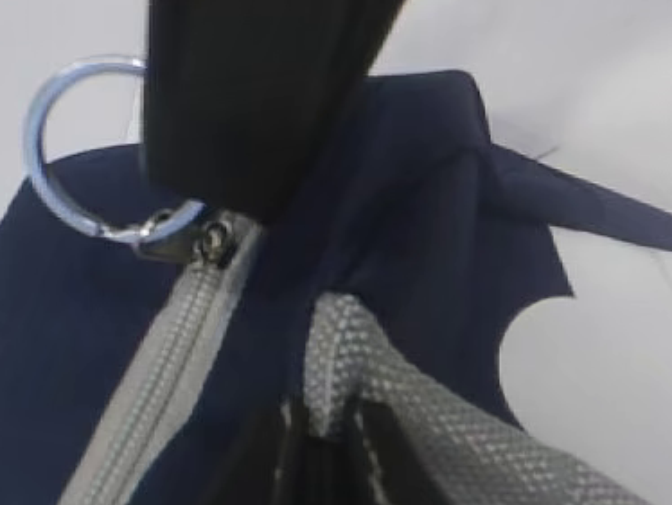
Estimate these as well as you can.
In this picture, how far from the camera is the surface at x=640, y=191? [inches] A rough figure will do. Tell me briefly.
Somewhere near 13 inches.
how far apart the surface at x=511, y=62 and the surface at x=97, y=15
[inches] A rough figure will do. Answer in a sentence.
That's roughly 12 inches.
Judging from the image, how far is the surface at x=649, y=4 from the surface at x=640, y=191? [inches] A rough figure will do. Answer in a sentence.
They're about 3 inches apart.
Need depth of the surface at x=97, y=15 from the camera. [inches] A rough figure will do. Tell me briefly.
23 inches, roughly.
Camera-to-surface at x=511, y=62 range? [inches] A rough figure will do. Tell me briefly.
Estimated at 15 inches.
